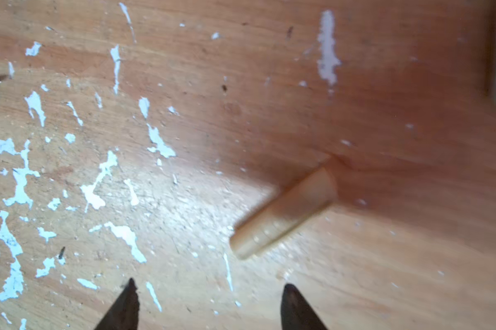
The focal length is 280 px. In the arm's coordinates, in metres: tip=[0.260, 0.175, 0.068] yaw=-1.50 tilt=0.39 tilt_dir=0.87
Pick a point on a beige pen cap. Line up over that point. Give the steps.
Beige pen cap: pixel (286, 214)
Spot straight below the gripper: (235, 224)
Offset right in the image: about 0.025 m
Offset up in the image: about 0.011 m
Image right, in the arm's axes = (cos(yaw), sin(yaw)) = (cos(-1.50), sin(-1.50)) = (0.071, -0.997)
Image up, in the arm's axes = (-sin(yaw), cos(yaw)) = (0.997, 0.071)
Move = offset right * image right + offset up * image up = 0.025 * (0.071, -0.997) + 0.011 * (0.997, 0.071) = (0.013, -0.024) m
Goal = tip + move = (0.260, 0.175) + (0.013, -0.024) = (0.273, 0.151) m
Length of the move = sqrt(0.013^2 + (-0.024)^2) = 0.027 m
Already lined up (within 0.02 m)? 0.027 >= 0.02, so no
